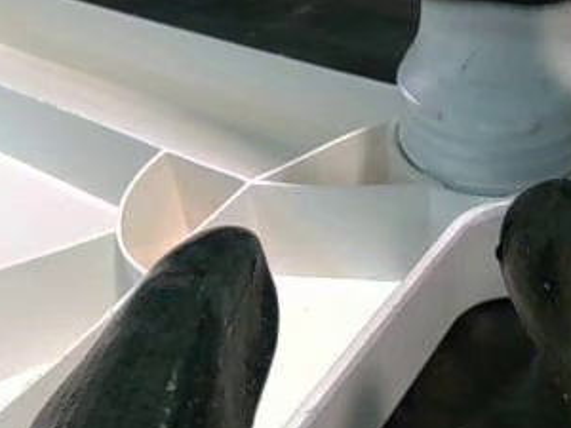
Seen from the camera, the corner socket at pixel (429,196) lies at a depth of 17.8 cm.
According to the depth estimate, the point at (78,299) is 18.9 cm from the camera.
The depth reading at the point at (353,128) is 21.0 cm.
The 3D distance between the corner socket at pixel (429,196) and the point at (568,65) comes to 4.2 cm.
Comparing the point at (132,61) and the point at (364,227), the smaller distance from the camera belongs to the point at (364,227).
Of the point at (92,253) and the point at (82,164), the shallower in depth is the point at (92,253).
